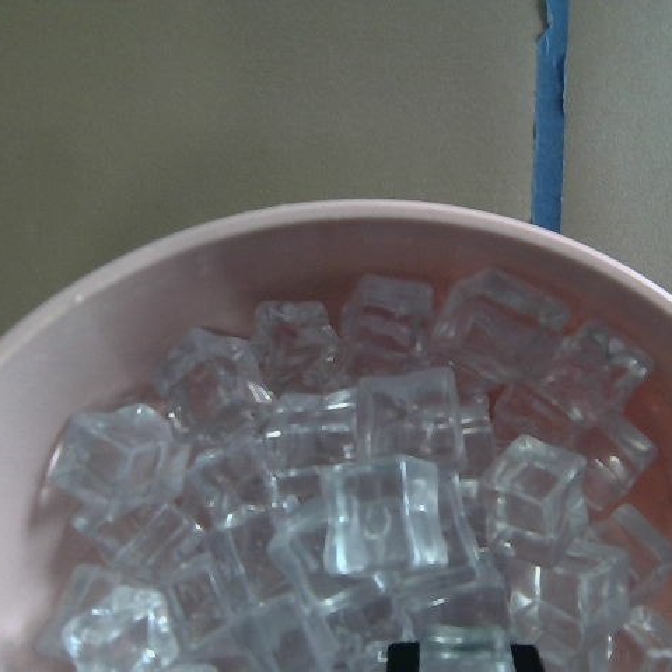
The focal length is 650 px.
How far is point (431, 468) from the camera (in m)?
0.156
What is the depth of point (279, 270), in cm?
14.8
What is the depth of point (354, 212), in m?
0.118
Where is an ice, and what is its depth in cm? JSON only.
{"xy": [535, 503], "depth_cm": 16.2}
